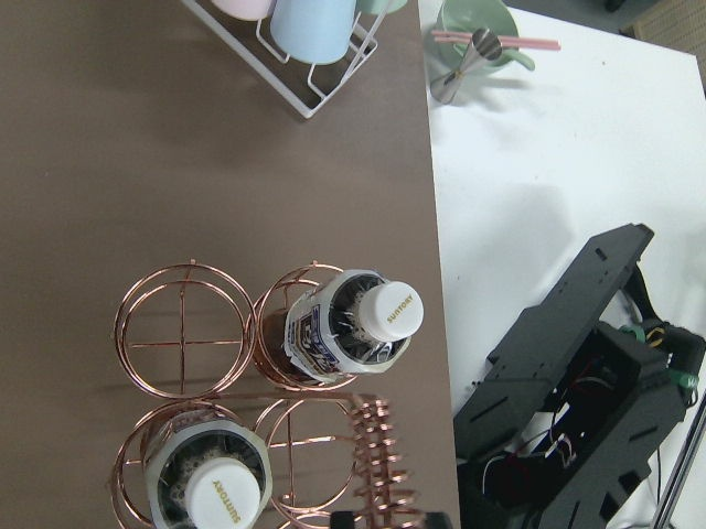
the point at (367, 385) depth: 52.3 centimetres
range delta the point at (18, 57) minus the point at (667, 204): -40.3 centimetres
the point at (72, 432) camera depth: 42.8 centimetres
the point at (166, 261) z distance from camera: 48.1 centimetres
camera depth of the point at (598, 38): 90.6 centimetres
